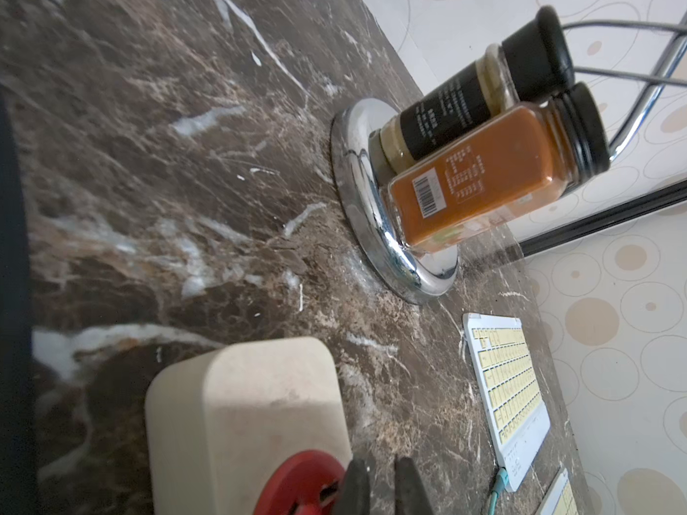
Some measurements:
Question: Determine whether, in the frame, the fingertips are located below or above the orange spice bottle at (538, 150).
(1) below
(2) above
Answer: 1

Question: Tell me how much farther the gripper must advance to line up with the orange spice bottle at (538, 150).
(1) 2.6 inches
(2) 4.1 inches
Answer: 2

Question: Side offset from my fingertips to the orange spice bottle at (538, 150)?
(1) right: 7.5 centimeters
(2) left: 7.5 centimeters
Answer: 1

